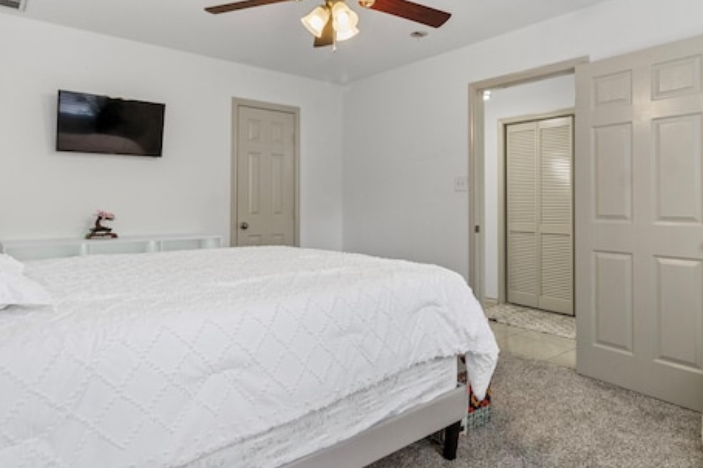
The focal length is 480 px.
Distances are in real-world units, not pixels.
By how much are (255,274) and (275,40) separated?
252 centimetres

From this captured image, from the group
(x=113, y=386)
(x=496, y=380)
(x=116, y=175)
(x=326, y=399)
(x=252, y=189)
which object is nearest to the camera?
(x=113, y=386)

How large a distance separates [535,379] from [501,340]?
3.04ft

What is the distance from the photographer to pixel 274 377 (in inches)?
57.3

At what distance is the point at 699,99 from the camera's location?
102 inches

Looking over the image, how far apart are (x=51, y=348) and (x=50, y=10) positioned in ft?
10.1

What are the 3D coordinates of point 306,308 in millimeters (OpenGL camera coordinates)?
(-147, -238, -1578)

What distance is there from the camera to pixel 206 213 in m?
4.31

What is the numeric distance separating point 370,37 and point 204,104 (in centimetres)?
162

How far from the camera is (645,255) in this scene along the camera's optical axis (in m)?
2.89

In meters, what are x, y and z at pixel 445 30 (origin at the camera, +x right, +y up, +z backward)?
(0.72, 1.57, -3.55)

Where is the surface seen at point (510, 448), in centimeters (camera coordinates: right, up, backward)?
(73, -97, -226)

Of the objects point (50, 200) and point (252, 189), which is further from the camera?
point (252, 189)

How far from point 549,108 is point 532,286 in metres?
1.92

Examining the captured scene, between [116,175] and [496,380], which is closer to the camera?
[496,380]

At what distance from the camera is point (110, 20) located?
3358mm

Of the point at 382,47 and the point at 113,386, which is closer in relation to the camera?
the point at 113,386

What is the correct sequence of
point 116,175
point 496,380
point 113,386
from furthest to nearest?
point 116,175
point 496,380
point 113,386

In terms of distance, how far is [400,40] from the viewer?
3789mm

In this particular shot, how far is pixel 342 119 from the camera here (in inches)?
206

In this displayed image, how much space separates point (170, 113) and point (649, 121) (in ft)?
11.8

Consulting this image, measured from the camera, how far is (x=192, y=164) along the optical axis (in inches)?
166

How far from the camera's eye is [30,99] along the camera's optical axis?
3.40m
